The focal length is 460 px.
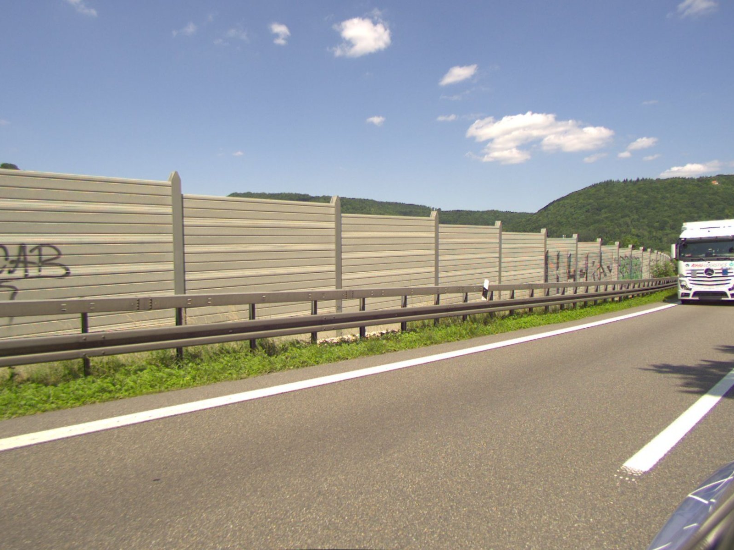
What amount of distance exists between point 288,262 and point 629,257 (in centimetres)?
2760

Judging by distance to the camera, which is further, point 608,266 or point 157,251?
point 608,266

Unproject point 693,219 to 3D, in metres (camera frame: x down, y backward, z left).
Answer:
(-2.81, -24.92, -16.95)

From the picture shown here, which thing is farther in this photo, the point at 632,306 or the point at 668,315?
the point at 632,306

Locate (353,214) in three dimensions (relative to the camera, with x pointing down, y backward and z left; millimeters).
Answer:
(-1462, -11380, 356)

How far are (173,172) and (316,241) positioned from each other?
357cm

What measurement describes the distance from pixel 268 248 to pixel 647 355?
7.47 meters

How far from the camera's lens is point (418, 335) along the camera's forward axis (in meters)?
9.90

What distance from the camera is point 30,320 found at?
6686 millimetres

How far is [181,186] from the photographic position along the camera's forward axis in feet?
27.1

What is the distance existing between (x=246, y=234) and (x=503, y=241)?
35.5ft

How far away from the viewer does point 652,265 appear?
123ft

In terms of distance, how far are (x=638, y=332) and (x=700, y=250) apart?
15.6 metres

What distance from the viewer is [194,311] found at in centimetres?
850

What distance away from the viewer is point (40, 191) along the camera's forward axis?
22.0 ft

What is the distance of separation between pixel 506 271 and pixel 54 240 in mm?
14443

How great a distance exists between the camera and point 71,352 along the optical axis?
18.1ft

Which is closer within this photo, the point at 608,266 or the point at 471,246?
the point at 471,246

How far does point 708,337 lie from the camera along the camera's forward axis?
1090 centimetres

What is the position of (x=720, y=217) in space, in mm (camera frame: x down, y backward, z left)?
(-2782, -24266, -17808)

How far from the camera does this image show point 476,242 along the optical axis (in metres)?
15.6

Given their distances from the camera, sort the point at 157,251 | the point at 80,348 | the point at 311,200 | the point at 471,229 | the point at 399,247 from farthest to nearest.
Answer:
the point at 471,229 > the point at 399,247 > the point at 311,200 > the point at 157,251 > the point at 80,348

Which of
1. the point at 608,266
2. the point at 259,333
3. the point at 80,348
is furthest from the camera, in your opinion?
the point at 608,266
